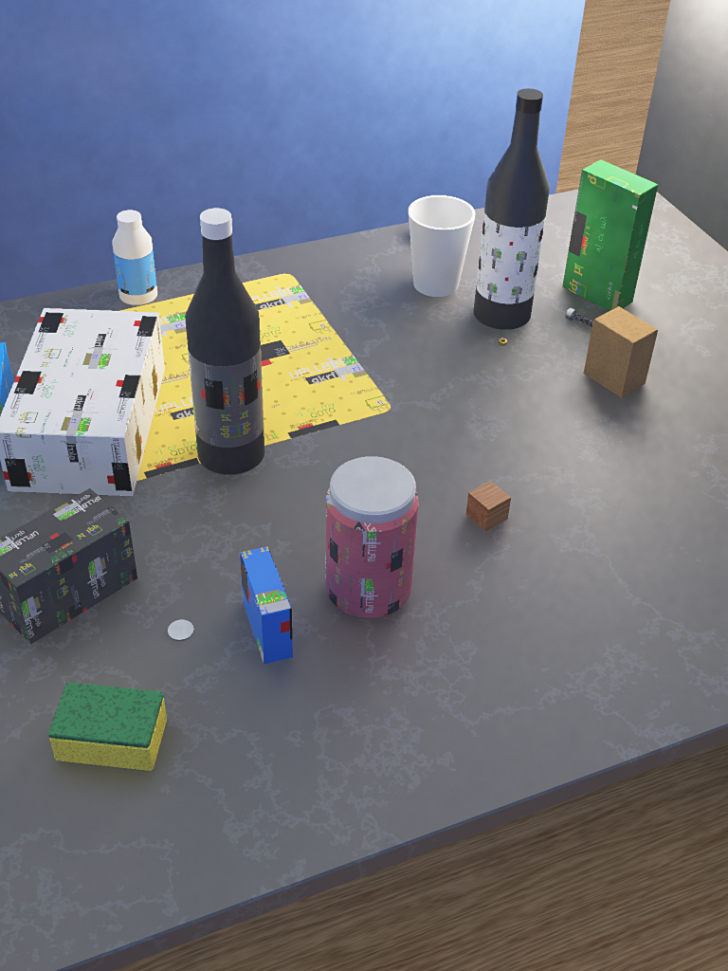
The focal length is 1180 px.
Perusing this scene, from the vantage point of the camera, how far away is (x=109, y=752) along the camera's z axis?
1009 millimetres

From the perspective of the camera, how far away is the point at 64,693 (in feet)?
3.385

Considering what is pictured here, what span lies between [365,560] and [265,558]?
0.096 metres

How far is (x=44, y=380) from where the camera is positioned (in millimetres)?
1284

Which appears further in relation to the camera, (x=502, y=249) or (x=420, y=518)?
(x=502, y=249)

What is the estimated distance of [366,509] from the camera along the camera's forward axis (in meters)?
1.062

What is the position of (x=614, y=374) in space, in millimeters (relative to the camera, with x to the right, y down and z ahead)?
(302, -134, 1417)

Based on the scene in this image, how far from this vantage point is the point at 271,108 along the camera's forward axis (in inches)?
70.75

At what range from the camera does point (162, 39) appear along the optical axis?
65.46 inches

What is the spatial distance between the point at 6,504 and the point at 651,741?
2.315ft

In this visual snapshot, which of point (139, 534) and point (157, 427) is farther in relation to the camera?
point (157, 427)

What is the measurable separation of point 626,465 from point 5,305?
2.685 feet

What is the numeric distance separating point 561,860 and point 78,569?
878 millimetres

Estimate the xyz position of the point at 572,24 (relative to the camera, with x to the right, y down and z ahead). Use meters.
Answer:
(0.338, -0.749, 1.910)

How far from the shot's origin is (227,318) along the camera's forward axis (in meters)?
1.174

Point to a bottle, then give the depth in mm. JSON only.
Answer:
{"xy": [134, 260], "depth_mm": 1498}

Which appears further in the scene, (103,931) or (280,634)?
(280,634)

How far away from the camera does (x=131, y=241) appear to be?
1485mm
